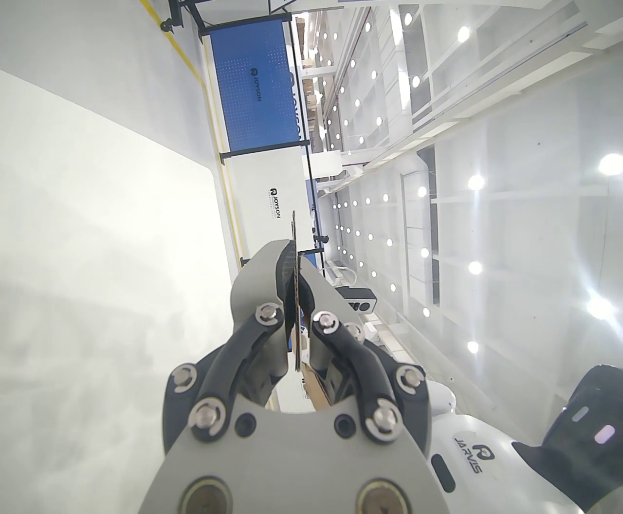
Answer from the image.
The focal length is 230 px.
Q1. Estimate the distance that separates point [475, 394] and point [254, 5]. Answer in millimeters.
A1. About 7200 mm.

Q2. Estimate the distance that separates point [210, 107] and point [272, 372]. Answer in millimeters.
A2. About 3560 mm.

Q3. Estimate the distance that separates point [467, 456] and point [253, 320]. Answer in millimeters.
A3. About 522 mm.

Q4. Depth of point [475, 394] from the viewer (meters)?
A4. About 4.460 m.

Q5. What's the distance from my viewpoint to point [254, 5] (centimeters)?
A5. About 245.7 cm.

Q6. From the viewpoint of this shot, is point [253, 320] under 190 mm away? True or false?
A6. True.

